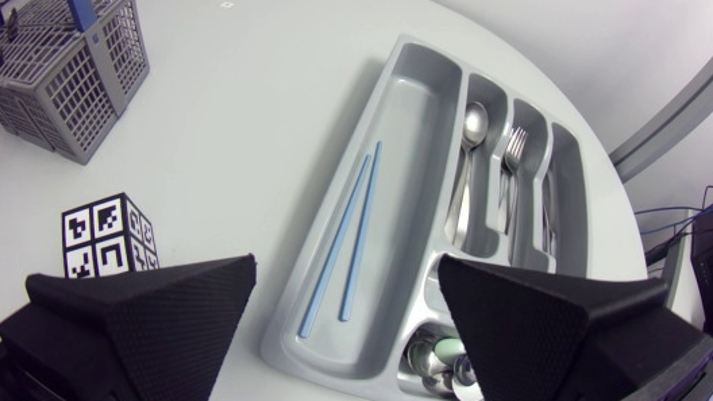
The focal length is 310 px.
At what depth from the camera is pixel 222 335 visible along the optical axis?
7.9 cm

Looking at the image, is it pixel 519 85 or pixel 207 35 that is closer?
pixel 207 35

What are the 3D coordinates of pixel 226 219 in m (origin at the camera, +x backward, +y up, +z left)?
(-0.240, -0.017, 0.108)

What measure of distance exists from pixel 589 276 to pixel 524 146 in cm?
18.5

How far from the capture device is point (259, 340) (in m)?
0.21

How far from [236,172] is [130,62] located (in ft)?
0.60

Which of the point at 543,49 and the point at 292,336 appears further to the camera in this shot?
the point at 543,49

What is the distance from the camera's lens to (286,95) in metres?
0.31

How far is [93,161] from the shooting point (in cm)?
22.2

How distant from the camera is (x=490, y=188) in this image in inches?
11.60

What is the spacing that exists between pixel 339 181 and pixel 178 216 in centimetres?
14.0

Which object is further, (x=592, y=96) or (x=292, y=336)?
(x=592, y=96)

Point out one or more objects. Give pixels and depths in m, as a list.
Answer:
- fork [513,153]: 0.348 m
- spoon [473,127]: 0.334 m
- tray already held blue chopsticks [351,232]: 0.261 m

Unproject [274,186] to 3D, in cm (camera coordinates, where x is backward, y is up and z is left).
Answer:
(-26.3, 1.2, 7.2)

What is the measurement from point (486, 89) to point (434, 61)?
0.07m

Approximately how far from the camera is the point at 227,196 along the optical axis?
24.8 centimetres

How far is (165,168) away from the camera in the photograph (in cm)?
24.3

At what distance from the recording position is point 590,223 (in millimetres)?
280
